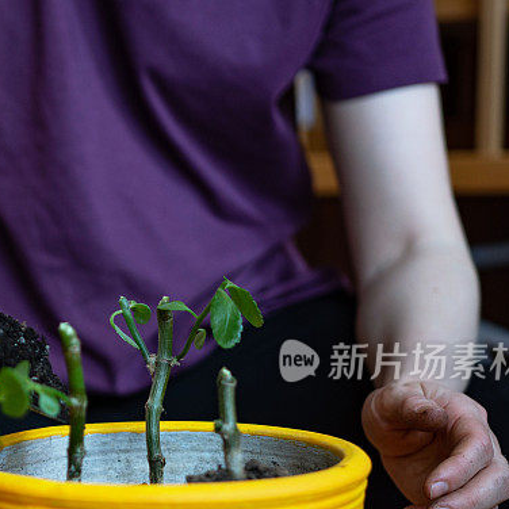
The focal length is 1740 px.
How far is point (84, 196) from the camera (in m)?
1.332
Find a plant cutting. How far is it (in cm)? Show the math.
Pixel: (167, 360)
Opposite edges: (159, 482), (191, 309)
Apparent size = sqrt((191 - 159)**2 + (482 - 309)**2) = 176 px
Physical size ~ 9.3 cm
Distance from the camera = focal length * physical size / apparent size = 1740 * 9.3 / 176 = 91.9 cm
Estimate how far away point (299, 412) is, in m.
1.327
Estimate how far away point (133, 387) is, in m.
1.320
